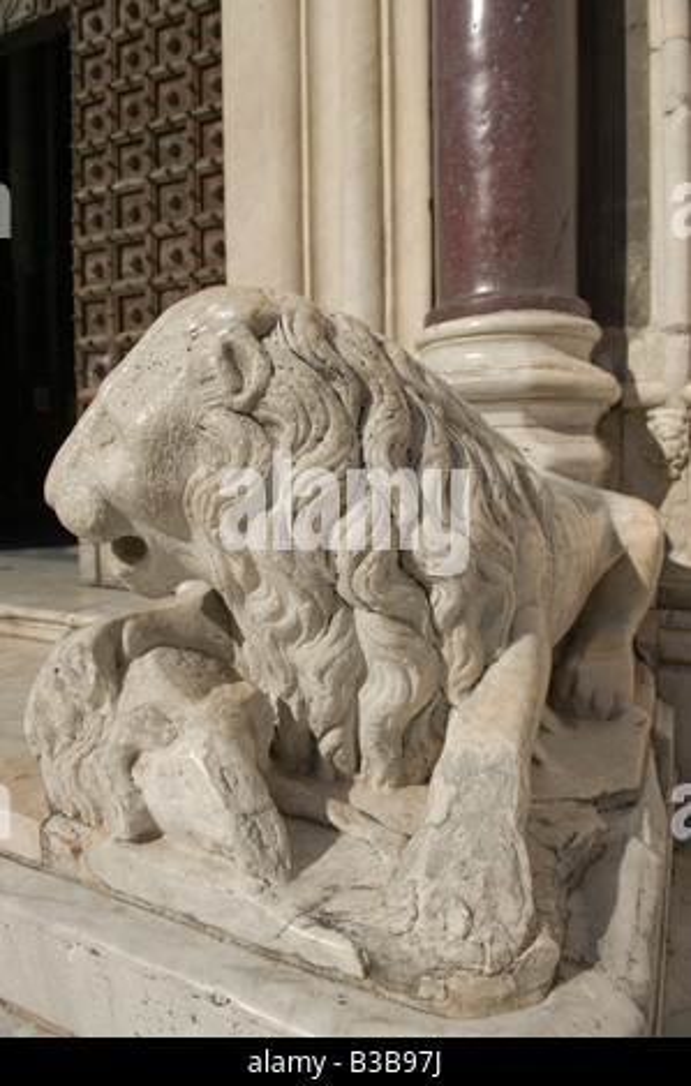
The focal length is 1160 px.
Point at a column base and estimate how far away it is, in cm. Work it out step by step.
Position in the image: (530, 382)
Opposite edges: (447, 322), (608, 456)
Size in pixels = sqrt((608 - 447)^2 + (456 - 322)^2) = 209 px
Physical size ≈ 43.6 cm
Distance = focal length * physical size / size in pixels = 1160 * 43.6 / 209 = 242.0 cm
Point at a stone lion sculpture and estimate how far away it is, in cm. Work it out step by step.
Position in the image: (333, 620)
Opposite edges: (125, 363), (548, 980)
Size in pixels = sqrt((548 - 125)^2 + (980 - 363)^2) = 748 px
Physical size ≈ 90.9 cm
Distance = focal length * physical size / size in pixels = 1160 * 90.9 / 748 = 141.0 cm
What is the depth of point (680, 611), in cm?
235.6
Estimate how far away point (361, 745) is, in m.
1.49
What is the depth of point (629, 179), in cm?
270.6
